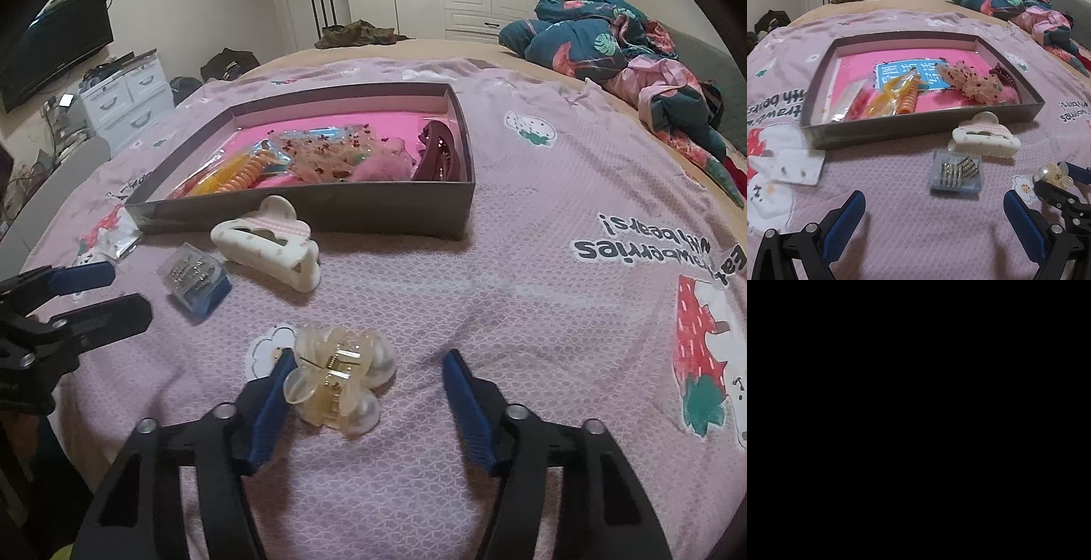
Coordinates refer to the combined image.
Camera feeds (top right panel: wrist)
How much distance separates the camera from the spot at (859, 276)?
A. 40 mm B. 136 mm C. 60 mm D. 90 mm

D

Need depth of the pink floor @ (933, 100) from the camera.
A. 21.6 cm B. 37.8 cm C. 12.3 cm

A

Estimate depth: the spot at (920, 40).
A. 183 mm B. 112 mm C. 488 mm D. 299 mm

D

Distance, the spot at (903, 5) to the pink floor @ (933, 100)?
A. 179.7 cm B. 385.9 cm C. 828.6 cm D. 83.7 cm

D

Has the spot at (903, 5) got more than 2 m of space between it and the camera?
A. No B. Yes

A

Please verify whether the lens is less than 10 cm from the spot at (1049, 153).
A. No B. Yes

A

